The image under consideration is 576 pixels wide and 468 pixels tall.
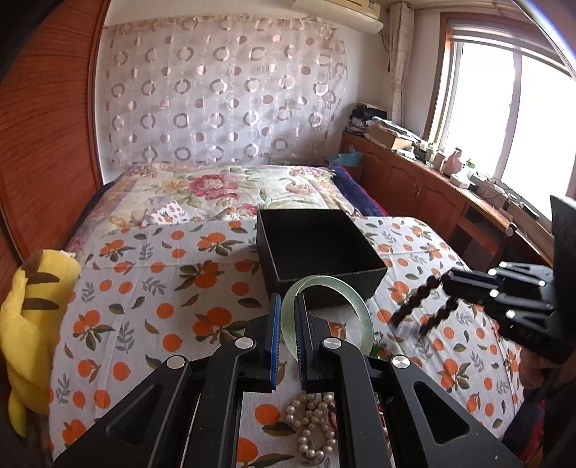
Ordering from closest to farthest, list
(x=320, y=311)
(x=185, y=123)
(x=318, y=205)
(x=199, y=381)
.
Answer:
(x=199, y=381) < (x=320, y=311) < (x=318, y=205) < (x=185, y=123)

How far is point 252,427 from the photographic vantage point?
136mm

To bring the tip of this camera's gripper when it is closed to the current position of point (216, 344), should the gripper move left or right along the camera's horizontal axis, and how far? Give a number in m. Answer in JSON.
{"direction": "left", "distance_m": 0.069}

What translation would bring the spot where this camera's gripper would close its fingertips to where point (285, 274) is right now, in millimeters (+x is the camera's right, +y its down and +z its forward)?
(-2, 3, 149)

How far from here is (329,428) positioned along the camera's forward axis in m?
0.138

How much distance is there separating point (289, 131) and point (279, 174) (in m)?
0.933

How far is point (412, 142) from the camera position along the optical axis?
59.92 inches

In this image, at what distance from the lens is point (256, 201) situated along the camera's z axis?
1009 millimetres

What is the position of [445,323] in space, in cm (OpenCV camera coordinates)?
(22.1, 10.9, 24.0)

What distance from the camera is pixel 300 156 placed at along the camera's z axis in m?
2.119

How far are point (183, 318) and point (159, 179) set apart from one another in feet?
3.638

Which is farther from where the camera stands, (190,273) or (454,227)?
(454,227)

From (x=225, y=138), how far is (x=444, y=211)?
1873 mm

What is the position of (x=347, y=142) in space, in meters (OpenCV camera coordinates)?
(0.614, -1.046, 2.037)

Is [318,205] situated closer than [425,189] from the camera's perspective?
Yes

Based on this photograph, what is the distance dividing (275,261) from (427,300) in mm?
230

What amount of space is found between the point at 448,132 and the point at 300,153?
148.8 centimetres

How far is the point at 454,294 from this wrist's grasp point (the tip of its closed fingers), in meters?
0.144

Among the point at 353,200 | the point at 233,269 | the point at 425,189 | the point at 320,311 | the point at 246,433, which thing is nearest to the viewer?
the point at 246,433

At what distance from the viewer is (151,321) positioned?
0.196m

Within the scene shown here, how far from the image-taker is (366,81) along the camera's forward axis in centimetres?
174.5

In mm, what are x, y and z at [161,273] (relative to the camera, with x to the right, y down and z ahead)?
(-162, 36, 251)

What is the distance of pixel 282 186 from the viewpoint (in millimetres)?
1157

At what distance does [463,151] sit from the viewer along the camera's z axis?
3.801 feet

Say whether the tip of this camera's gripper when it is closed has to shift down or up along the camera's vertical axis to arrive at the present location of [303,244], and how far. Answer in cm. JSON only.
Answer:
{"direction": "up", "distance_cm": 3.6}

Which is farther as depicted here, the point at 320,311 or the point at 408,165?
the point at 408,165

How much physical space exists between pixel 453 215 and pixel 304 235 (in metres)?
1.271
